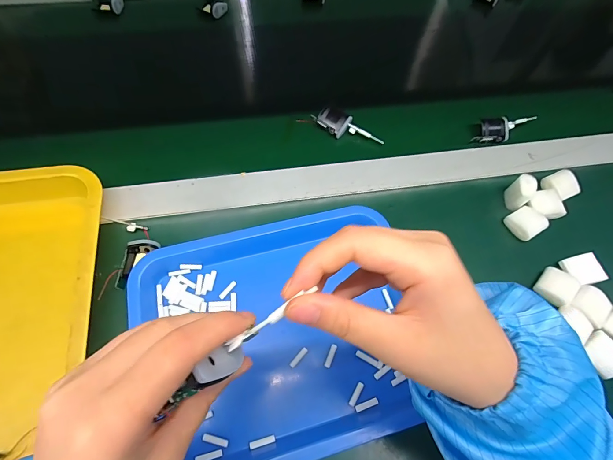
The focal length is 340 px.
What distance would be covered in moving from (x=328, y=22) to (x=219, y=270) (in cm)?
63.8

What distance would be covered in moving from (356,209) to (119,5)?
0.555 m

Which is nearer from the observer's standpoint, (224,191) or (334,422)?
(334,422)

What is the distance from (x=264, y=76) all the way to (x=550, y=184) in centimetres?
59.5

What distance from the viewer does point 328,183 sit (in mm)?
432

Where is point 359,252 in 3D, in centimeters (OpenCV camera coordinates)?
(2.3, 1.0, 14.8)

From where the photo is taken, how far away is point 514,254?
0.417 metres

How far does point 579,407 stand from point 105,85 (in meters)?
0.796

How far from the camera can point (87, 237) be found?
0.348 m

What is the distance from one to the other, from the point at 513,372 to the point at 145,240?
1.145 ft

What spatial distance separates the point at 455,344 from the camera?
0.149 meters

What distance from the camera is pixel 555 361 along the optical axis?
0.545 ft

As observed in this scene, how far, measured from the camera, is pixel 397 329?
150 mm

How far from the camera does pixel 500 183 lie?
0.444 meters

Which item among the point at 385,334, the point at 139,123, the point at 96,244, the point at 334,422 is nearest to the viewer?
the point at 385,334

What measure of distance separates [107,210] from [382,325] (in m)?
0.375

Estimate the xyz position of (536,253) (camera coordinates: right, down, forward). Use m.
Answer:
(0.275, 0.028, 0.403)

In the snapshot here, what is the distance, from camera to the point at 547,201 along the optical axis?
1.430ft

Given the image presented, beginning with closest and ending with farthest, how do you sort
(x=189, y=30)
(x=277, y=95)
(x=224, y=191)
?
(x=224, y=191), (x=189, y=30), (x=277, y=95)

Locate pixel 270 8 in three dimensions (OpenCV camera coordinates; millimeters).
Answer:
(-72, -438, 666)

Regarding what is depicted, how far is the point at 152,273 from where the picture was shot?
35.4 cm

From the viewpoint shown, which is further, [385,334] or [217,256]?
[217,256]

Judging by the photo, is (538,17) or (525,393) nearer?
(525,393)
